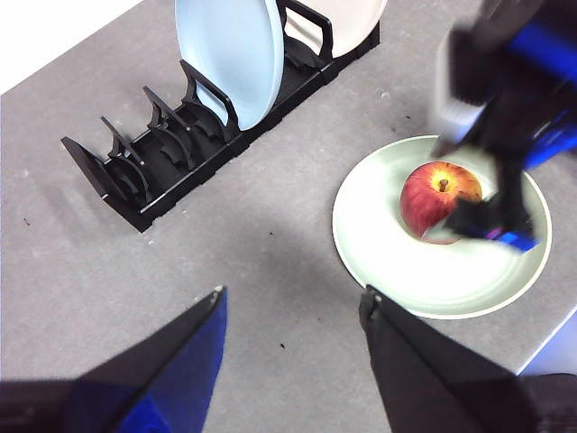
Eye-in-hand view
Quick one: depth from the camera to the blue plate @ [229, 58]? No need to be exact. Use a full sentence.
The distance between the lens and the blue plate @ [229, 58] is 506 millimeters.
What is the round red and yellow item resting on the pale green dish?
An apple
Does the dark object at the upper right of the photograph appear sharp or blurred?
Blurred
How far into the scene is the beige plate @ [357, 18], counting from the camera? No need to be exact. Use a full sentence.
The camera depth at the beige plate @ [357, 18] is 509 millimeters.
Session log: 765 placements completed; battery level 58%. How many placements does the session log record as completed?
The session log records 765 completed placements.
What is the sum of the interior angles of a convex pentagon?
540 degrees
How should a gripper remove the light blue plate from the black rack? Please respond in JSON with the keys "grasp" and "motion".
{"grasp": "hold the exposed rim gently but firmly", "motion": "lift along the slot until clear of the rack"}
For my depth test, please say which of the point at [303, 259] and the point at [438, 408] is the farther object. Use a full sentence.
Checking the point at [303, 259] against the point at [438, 408], the farther from the camera turns out to be the point at [303, 259].
